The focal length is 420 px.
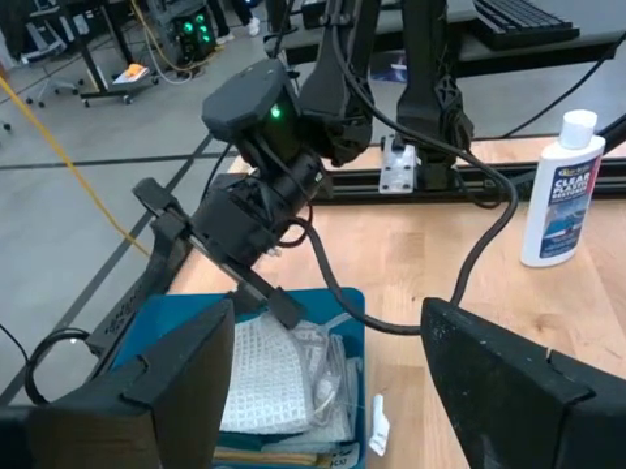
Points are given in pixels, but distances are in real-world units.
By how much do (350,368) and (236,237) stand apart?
16.3 cm

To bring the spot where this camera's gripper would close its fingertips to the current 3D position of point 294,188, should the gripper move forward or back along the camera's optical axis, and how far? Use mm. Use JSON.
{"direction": "forward", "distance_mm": 249}

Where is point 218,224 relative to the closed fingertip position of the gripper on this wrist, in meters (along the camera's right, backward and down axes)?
(-0.080, -0.229, -0.028)

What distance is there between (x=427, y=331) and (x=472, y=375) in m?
0.021

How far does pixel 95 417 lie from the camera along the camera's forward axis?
0.140 feet

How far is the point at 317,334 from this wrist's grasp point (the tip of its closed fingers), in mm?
298

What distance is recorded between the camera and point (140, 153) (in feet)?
9.761

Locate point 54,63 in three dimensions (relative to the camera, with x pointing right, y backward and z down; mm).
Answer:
(-3104, -4844, -2058)

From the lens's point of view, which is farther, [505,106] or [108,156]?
[108,156]

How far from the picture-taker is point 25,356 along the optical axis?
162.2 cm

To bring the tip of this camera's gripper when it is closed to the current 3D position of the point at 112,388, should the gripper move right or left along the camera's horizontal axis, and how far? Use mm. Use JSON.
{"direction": "left", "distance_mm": 32}

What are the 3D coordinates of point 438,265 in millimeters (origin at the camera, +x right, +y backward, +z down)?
(157, -541, 39)

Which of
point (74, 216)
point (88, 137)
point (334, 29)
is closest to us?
point (334, 29)

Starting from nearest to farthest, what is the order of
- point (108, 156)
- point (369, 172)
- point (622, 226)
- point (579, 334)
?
1. point (579, 334)
2. point (622, 226)
3. point (369, 172)
4. point (108, 156)

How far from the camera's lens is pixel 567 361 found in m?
0.073

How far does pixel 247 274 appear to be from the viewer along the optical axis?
14.17 inches

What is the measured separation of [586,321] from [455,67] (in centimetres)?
64.8

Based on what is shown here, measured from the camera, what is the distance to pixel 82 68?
456.0 cm

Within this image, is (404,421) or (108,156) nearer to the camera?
(404,421)

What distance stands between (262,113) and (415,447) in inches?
12.26

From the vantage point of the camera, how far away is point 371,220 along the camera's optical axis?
0.631 metres

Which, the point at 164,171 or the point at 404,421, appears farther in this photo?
the point at 164,171

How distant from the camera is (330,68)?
0.380 metres

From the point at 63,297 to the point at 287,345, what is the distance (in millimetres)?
1910

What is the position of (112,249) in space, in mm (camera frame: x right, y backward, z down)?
(-1041, -2123, 78)

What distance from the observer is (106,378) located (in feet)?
0.209

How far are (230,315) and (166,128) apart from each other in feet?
11.383
